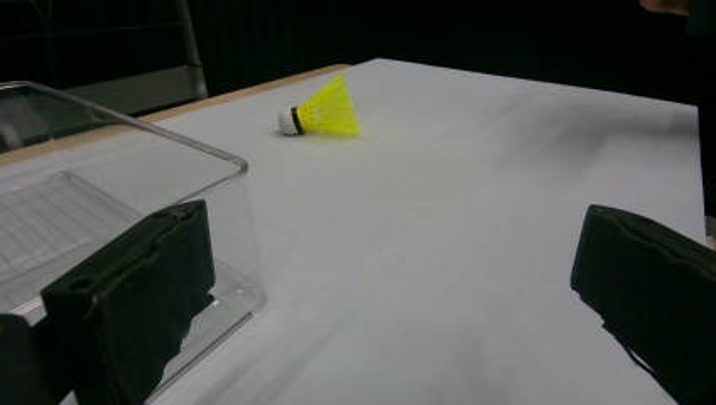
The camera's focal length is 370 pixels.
### Could you tell me how far apart point column 320, row 321 and point column 98, row 157 really are?
roughly 20.0 centimetres

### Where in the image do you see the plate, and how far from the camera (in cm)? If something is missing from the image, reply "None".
None

### Where in the image can you see the shuttlecock? If something is missing from the image, reply "None".
column 323, row 110

